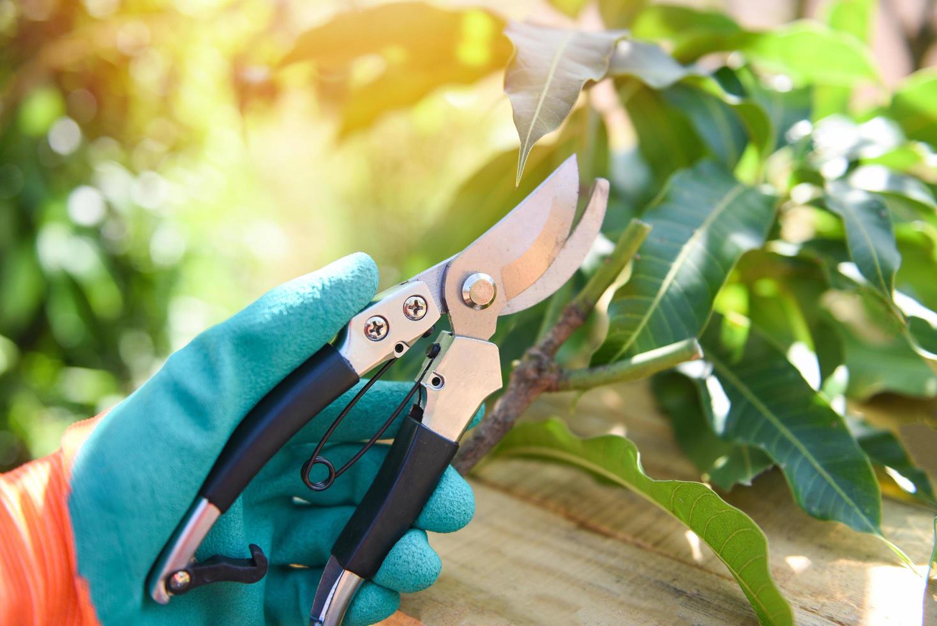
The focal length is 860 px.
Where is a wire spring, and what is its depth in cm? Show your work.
Pixel: (373, 439)
Endpoints: (306, 485), (438, 345)
Apparent size = √((438 - 306)² + (485 - 345)²) = 192 px
Real size ≈ 6.5 cm
Distance from the camera = focal length · real size / apparent size = 860 · 6.5 / 192 = 29.1 cm
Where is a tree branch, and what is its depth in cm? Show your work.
Pixel: (544, 352)
Endpoints: (460, 473), (644, 223)
Apparent size = √((644 - 460)² + (473 - 223)²) = 310 px
Real size ≈ 12.4 cm
Distance from the camera = focal length · real size / apparent size = 860 · 12.4 / 310 = 34.4 cm
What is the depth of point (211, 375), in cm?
26.8
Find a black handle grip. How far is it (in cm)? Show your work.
Pixel: (277, 423)
Endpoints: (206, 497), (341, 355)
Apparent size = √((341 - 206)² + (497 - 355)²) = 196 px
Real size ≈ 6.1 cm
Distance from the camera = focal length · real size / apparent size = 860 · 6.1 / 196 = 26.8 cm
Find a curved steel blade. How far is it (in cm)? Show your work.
Pixel: (512, 252)
Endpoints: (452, 323), (577, 166)
Apparent size = √((577 - 452)² + (323 - 166)²) = 201 px
Real size ≈ 7.0 cm
Distance from the camera = focal length · real size / apparent size = 860 · 7.0 / 201 = 30.0 cm
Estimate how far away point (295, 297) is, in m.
0.270
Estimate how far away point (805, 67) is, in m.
0.451
